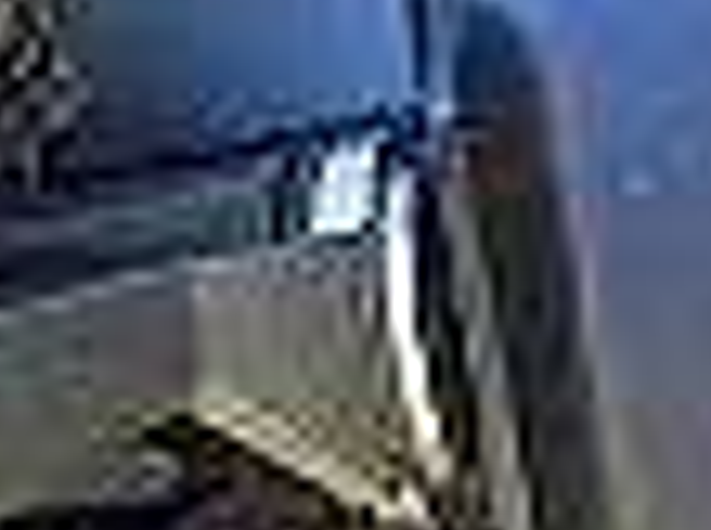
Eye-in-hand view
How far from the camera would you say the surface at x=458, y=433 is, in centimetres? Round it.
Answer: 36
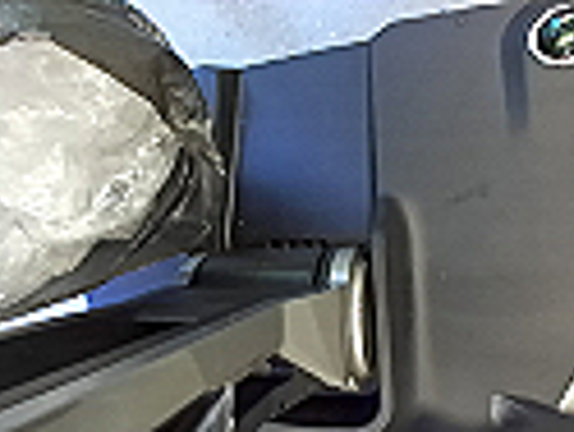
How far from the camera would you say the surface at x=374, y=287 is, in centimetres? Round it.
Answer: 36
